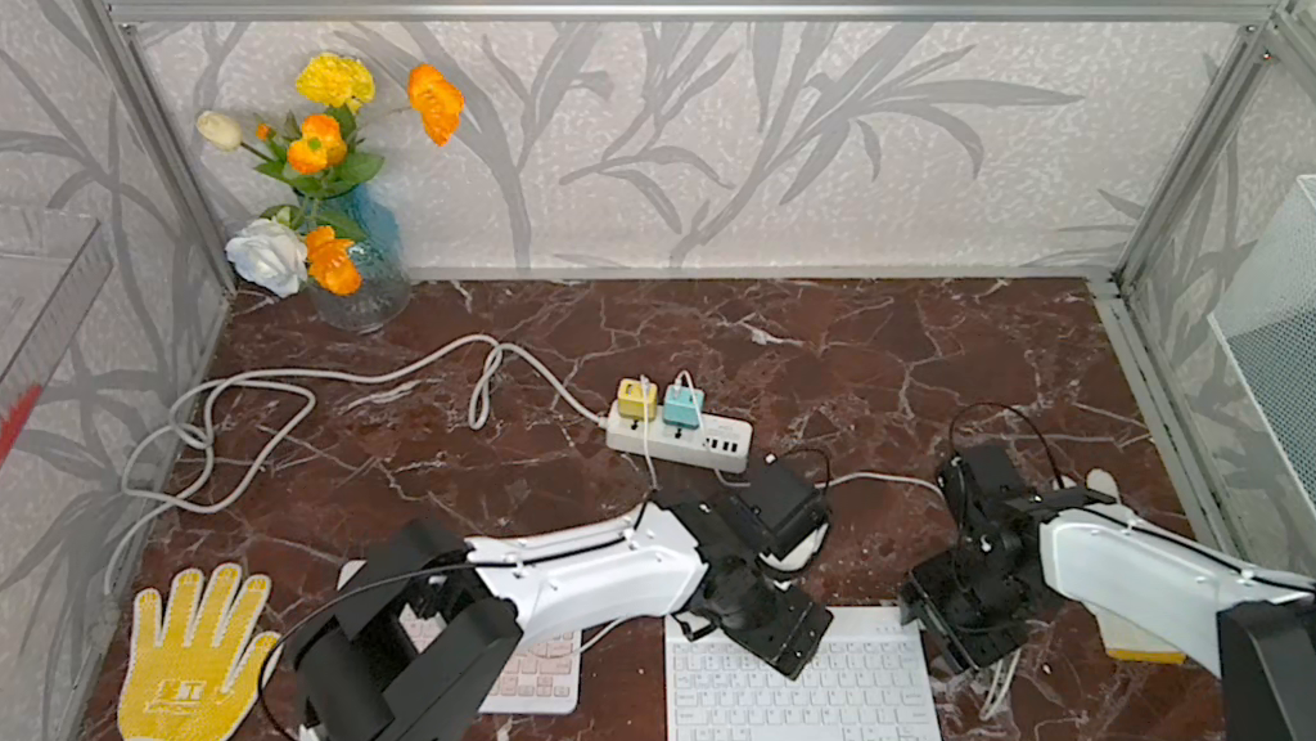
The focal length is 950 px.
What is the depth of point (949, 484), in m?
0.801
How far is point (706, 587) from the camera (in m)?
0.657
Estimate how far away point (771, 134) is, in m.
1.122
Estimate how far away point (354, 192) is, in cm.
106.3
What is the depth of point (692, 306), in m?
1.206
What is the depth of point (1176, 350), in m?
1.194
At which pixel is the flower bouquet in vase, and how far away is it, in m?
(337, 242), 0.899 m
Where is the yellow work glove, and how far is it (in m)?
(189, 678), 0.887 m
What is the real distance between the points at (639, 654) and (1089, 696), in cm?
42.4
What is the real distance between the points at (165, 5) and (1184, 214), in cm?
117.4
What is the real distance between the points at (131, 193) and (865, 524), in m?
0.884
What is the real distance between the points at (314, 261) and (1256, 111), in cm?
101.0
